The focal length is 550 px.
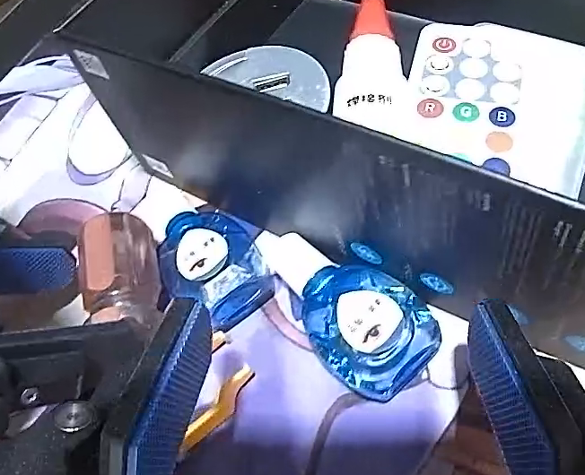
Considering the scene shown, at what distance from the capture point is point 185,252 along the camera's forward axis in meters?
0.166

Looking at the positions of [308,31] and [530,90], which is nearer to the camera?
[530,90]

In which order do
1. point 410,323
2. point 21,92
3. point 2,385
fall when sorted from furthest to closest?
point 21,92, point 410,323, point 2,385

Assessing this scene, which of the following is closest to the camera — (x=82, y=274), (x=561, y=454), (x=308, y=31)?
(x=561, y=454)

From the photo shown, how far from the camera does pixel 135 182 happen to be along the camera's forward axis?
0.690 ft

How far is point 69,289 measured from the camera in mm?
192

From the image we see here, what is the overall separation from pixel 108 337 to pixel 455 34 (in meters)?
0.147

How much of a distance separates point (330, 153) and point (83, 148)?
150mm

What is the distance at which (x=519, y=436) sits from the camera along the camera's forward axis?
84 mm

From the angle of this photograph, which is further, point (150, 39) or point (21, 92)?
point (21, 92)

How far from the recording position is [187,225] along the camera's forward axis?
6.81 inches

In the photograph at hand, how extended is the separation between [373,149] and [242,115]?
35 millimetres

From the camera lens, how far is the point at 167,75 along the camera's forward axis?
12.9cm

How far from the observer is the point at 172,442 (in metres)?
0.092

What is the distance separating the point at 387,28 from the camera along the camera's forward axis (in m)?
0.195

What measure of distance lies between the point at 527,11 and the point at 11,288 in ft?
0.681

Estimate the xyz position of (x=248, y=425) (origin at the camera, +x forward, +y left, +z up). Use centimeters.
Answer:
(15.3, 1.3, -5.5)

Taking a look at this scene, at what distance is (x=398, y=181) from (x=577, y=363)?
0.079 metres

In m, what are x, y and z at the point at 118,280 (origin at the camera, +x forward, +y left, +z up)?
(0.159, 0.052, -0.014)

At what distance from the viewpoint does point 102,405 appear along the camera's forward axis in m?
0.085

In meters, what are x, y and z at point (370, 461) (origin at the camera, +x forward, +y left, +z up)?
(0.141, -0.020, -0.061)

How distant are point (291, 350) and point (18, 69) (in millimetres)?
231
